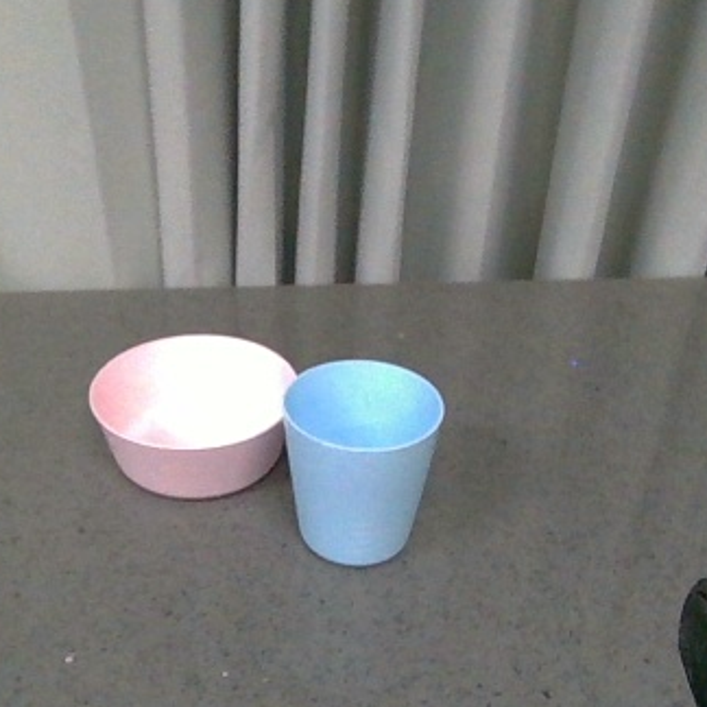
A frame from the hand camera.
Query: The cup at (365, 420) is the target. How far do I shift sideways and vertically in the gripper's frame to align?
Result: right 5.3 cm and down 16.2 cm
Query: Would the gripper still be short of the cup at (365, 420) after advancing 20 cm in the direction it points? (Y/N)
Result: Y
